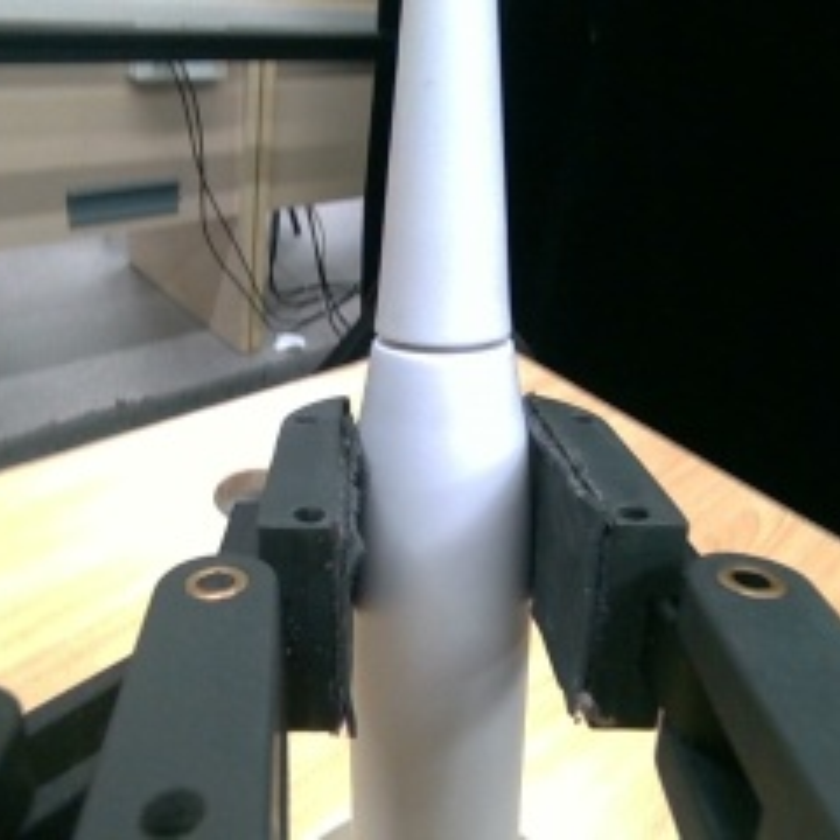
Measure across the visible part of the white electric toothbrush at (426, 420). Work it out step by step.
Physical size ~ 2.0 cm
Edges: (362, 420), (523, 420)
Size in pixels = 523 - 362 = 161 px
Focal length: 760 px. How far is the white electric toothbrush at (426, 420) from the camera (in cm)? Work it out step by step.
Depth = focal length * physical size / size in pixels = 760 * 2.0 / 161 = 9.4 cm
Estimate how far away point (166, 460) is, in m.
0.409
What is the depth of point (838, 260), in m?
0.659
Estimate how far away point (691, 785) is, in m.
0.066
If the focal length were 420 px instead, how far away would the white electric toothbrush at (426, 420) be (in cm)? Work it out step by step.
Depth = focal length * physical size / size in pixels = 420 * 2.0 / 161 = 5.2 cm
